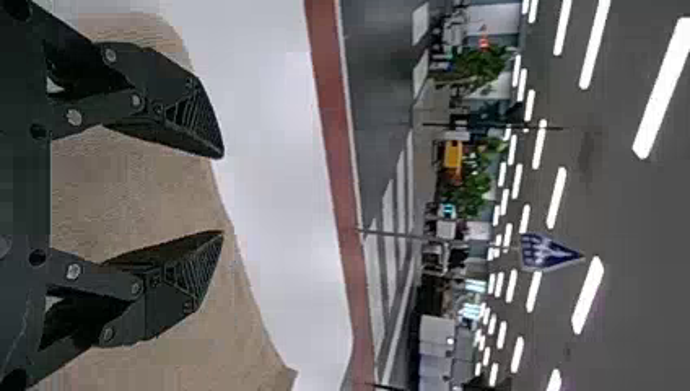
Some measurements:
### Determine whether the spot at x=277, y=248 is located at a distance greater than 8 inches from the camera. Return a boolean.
true

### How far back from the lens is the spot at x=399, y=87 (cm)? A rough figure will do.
roughly 529 centimetres

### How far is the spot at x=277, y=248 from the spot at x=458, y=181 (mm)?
roughly 10828 millimetres

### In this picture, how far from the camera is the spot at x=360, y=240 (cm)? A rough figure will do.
roughly 402 centimetres

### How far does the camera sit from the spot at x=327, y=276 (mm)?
roughly 616 millimetres

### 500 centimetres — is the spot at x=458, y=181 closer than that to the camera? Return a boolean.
false

